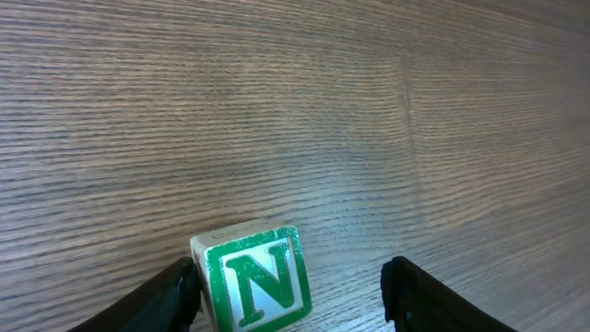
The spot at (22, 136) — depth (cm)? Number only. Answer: 9.1
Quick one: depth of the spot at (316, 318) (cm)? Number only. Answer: 12.9
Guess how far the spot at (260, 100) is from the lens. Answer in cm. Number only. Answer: 12.8
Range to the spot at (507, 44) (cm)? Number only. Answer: 22.7
